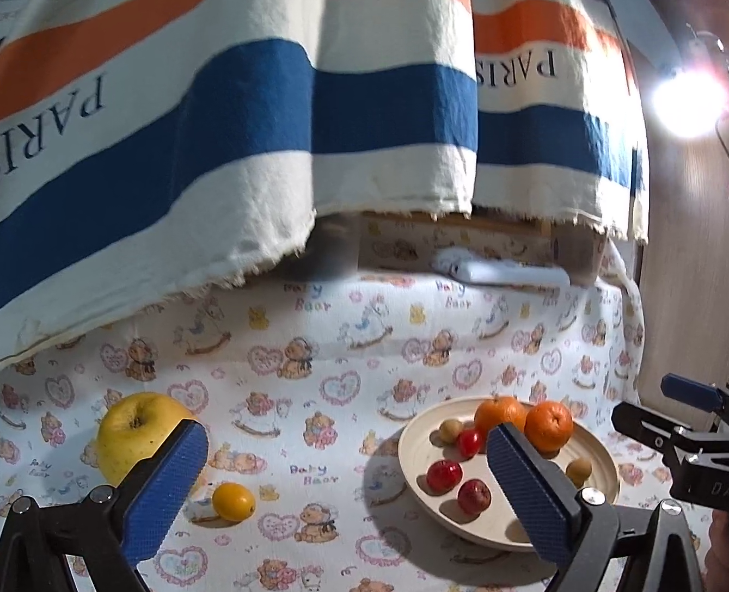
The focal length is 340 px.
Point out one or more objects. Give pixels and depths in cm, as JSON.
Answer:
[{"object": "apple", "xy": [140, 434], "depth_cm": 16.0}, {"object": "yellow kumquat", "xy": [233, 500], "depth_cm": 17.3}]

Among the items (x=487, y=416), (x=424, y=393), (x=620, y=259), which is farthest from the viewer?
(x=620, y=259)

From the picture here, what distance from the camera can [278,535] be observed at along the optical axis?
0.172 m

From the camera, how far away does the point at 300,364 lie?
10.37 inches

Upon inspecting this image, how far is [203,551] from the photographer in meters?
0.146

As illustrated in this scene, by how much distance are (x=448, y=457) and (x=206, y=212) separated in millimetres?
260

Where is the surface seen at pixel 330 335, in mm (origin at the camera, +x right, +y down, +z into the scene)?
(-27, 31, 264)

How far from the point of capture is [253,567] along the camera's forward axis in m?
0.142

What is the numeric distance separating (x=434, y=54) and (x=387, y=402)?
292 millimetres

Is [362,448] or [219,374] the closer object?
[219,374]

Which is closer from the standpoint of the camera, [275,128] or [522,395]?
[275,128]

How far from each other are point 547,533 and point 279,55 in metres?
0.208

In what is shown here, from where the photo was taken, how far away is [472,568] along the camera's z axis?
14.8cm

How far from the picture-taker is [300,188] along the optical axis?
0.156 metres

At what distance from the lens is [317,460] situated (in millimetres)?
255

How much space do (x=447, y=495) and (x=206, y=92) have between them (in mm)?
295

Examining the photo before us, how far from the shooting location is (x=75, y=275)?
14.8 centimetres

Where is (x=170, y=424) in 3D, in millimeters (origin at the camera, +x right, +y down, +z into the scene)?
(-125, 81, 177)
